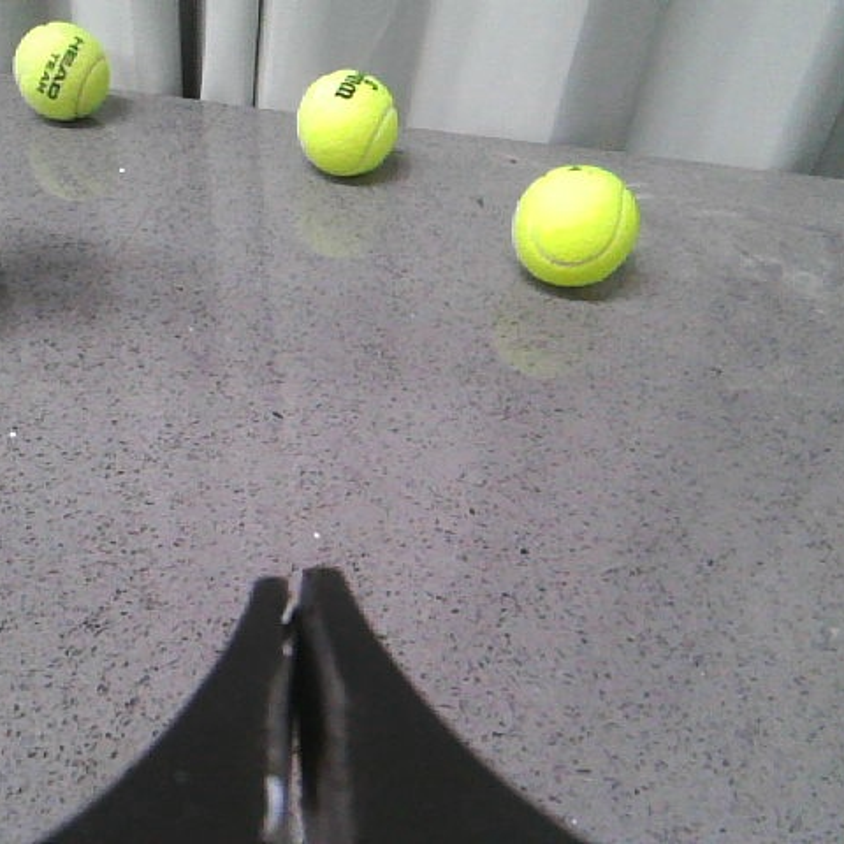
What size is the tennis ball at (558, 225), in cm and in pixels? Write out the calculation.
Physical span ≈ 6.5 cm
Opposite edges: (512, 225), (637, 225)
Span in pixels = 637 − 512 = 125 px
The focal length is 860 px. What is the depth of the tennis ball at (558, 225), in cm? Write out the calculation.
Depth = focal length × physical span / span in pixels = 860 × 6.5 / 125 = 44.7 cm
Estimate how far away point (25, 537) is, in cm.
33.7
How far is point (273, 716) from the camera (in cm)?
7.9
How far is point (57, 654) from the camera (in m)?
0.298
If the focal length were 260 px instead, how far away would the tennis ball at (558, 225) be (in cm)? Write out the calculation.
Depth = focal length × physical span / span in pixels = 260 × 6.5 / 125 = 13.5 cm
